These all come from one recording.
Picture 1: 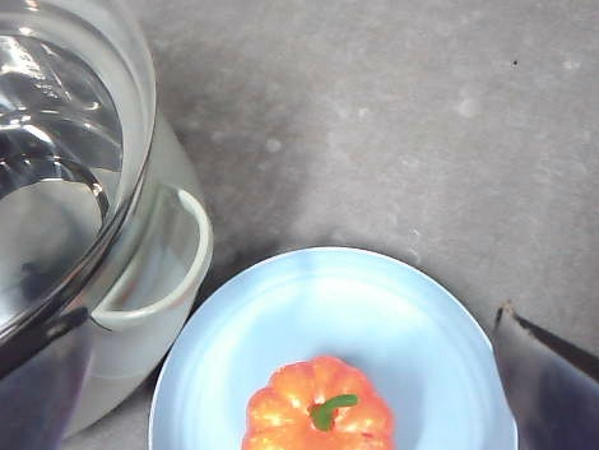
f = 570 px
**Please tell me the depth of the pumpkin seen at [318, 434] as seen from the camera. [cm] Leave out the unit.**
28.5

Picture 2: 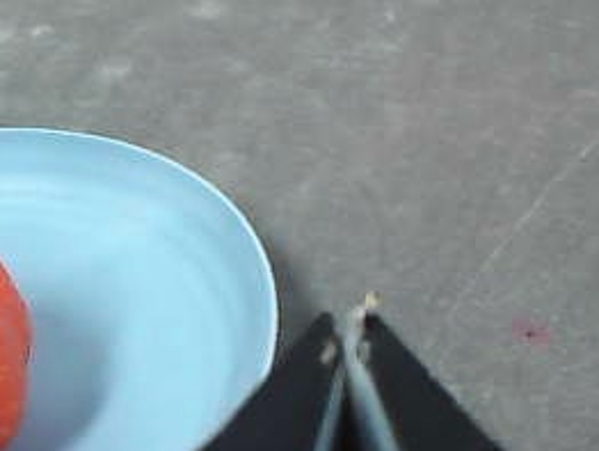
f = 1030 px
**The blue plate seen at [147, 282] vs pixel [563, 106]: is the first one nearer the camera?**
Yes

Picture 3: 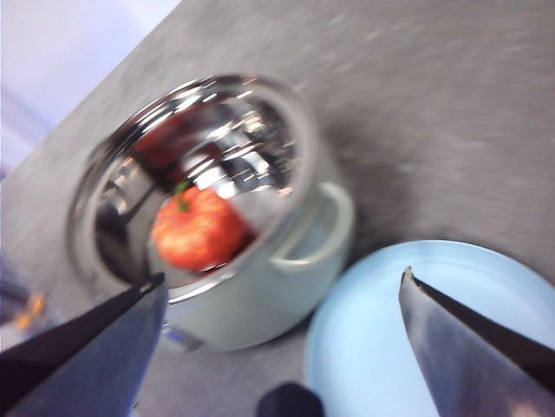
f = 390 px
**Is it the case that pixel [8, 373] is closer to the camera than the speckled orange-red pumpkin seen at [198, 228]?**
Yes

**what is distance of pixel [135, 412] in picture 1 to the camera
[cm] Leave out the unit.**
35.4

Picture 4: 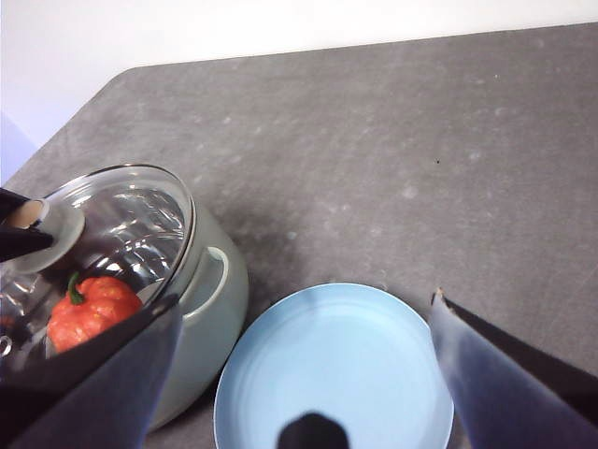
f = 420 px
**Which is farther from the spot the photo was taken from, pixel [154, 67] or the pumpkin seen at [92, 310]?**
pixel [154, 67]

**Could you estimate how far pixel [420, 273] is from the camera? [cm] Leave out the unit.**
41.6

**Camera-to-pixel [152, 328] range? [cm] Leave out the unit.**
10.6

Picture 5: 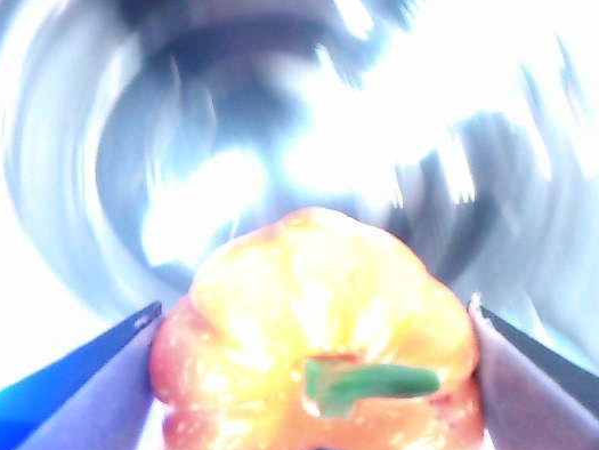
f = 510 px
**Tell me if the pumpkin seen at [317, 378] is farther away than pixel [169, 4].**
No

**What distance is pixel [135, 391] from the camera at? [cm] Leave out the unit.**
11.0

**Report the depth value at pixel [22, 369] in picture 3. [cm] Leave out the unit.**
6.6

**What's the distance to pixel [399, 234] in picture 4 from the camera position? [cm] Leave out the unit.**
45.3

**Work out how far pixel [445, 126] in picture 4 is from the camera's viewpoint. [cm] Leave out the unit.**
53.8

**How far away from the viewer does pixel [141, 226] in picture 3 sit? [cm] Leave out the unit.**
41.2

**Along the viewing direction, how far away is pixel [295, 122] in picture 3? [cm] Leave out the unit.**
32.0

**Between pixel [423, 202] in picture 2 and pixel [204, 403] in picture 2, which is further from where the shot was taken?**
pixel [423, 202] in picture 2

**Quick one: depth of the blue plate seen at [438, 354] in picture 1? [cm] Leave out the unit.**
34.6

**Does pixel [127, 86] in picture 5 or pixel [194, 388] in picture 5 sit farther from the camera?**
pixel [127, 86] in picture 5

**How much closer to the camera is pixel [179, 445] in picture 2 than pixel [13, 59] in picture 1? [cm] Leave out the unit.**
6.9

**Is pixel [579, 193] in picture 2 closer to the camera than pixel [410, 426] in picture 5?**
No

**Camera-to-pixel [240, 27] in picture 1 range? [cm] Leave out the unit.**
47.9

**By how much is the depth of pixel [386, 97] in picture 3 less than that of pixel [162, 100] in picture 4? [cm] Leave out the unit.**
36.9

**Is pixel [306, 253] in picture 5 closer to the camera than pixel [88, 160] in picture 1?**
Yes

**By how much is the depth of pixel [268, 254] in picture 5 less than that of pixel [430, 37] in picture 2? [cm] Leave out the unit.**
33.3

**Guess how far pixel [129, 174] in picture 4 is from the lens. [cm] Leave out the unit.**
43.7

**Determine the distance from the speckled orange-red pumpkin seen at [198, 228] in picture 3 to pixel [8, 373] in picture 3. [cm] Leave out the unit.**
27.2

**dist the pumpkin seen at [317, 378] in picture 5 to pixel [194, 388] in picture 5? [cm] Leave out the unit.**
2.4

